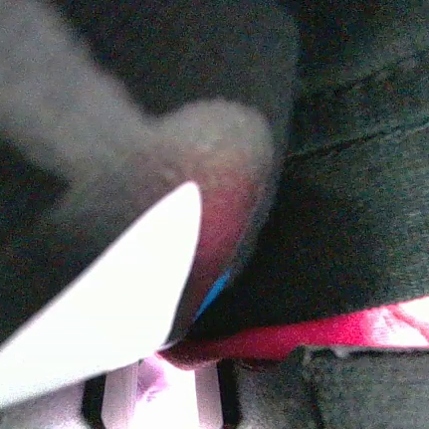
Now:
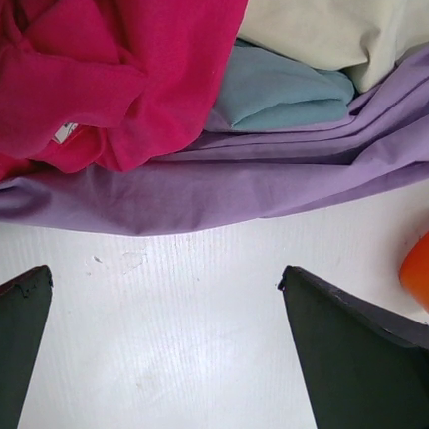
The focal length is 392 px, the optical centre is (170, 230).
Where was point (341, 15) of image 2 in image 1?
out of view
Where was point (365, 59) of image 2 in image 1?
out of view
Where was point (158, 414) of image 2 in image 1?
out of view
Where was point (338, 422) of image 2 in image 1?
on the gripper
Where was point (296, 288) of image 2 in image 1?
on the gripper
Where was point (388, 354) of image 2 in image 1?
on the gripper
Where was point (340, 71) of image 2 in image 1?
out of view
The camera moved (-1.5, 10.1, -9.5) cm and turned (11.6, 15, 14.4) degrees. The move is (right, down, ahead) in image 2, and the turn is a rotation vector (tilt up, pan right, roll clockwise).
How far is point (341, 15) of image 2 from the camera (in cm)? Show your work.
In image 1: out of view, so can't triangulate
Depth ≈ 21.3 cm
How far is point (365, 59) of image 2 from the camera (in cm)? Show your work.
In image 1: out of view, so can't triangulate
Depth ≈ 23.0 cm
